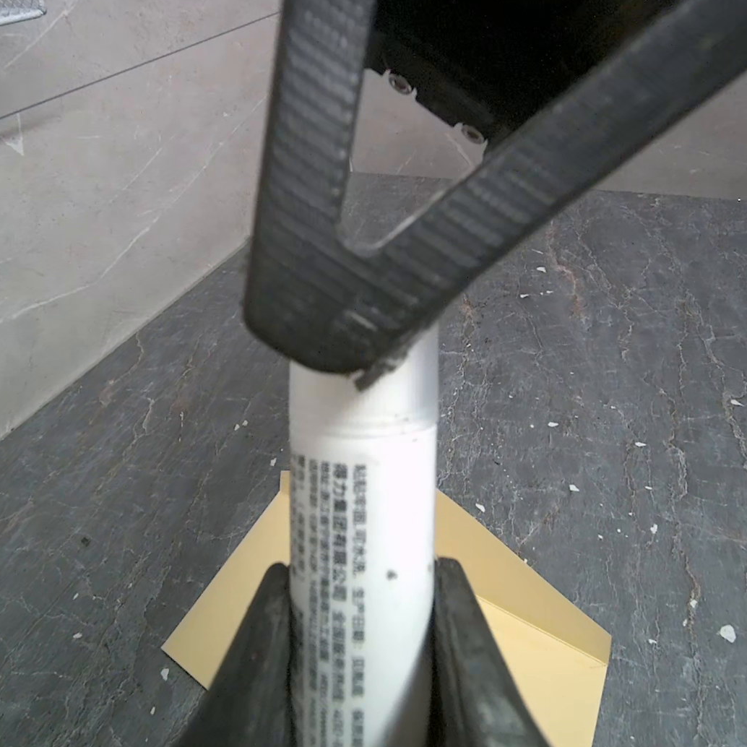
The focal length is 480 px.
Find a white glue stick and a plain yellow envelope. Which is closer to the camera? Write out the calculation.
White glue stick: pixel (363, 439), depth ≈ 7.2 cm
Plain yellow envelope: pixel (555, 646), depth ≈ 25.0 cm
Comparison: 7.2 < 25.0
Answer: white glue stick
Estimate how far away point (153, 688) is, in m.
0.27
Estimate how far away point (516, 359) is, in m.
0.41
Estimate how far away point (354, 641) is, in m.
0.07
